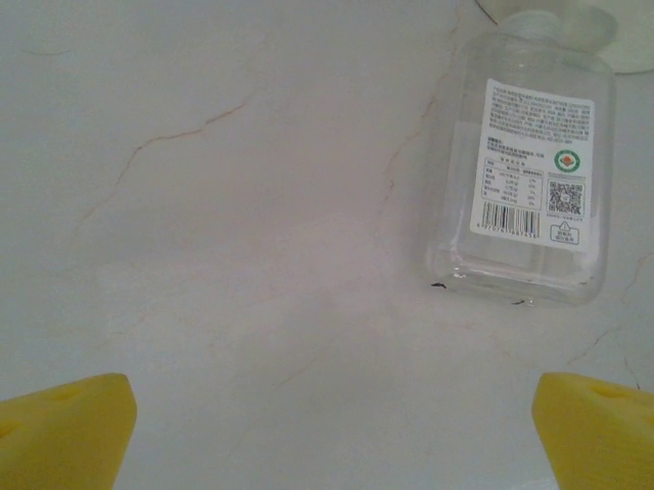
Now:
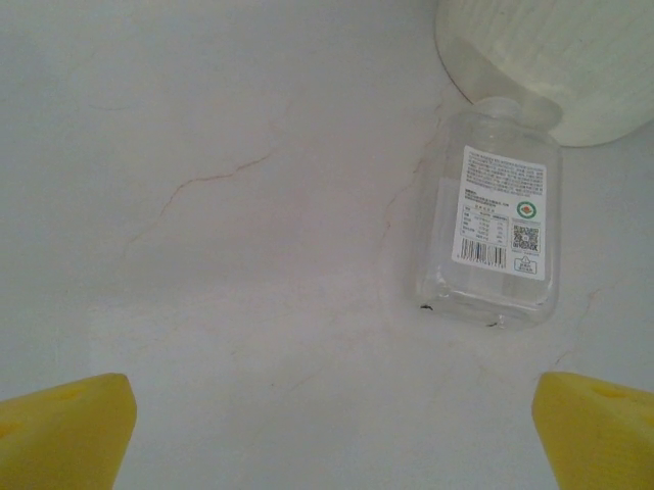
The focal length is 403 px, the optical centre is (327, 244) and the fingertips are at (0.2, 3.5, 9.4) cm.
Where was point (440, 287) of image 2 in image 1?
[455, 265]
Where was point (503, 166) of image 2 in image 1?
[537, 105]
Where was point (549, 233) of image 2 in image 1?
[596, 190]
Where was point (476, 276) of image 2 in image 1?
[501, 249]
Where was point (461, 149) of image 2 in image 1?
[483, 84]
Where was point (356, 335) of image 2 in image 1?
[354, 319]
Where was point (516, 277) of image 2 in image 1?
[552, 249]
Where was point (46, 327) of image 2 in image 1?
out of view
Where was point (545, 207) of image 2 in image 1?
[591, 157]
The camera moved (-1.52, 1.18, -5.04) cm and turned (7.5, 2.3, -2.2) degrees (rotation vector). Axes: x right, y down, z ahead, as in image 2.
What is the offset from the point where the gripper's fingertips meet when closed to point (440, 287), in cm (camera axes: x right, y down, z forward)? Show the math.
Same point in image 1: (455, 265)
Lens distortion: small
Without the rotation = (455, 265) rotated by (-7.5, -2.3, 2.2) degrees = (437, 323)
Shift in y = 323 - 287 = 36 px
Pixels from centre = 323 - 244 = 79 px
Depth = (focal length * move down - pixels from centre * move ahead) / shift = (403 * 1.18 - 79 * (-5.04)) / 36 = (475.54 - (-398.16)) / 36 = 873.7 / 36 = 24.3 cm
Right of the camera = (x - centre x) * depth / focal length = (440 - 327) * 24.3 / 403 = 6.8 cm
Down from the camera = (y - centre y) * depth / focal length = (287 - 244) * 24.3 / 403 = 2.6 cm
From the fingertips = (right, down, depth) - fingertips = (6.8, 2.6, 24.3) - (0.2, 3.5, 9.4) = (6.6, -0.9, 14.9) cm
Between the fingers? no
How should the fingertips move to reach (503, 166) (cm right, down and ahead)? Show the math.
Same point in image 1: (537, 105)
Lens distortion: small, but there's too little parallax to triangulate reliably
Estimated depth ~ 27.1 cm
Right of the camera = (x - centre x) * depth / focal length = (503 - 327) * 27.1 / 403 = 11.8 cm
Down from the camera = (y - centre y) * depth / focal length = (166 - 244) * 27.1 / 403 = -5.2 cm
From the fingertips = (right, down, depth) - fingertips = (11.8, -5.2, 27.1) - (0.2, 3.5, 9.4) = (11.6, -8.7, 17.7) cm
Between the fingers? no
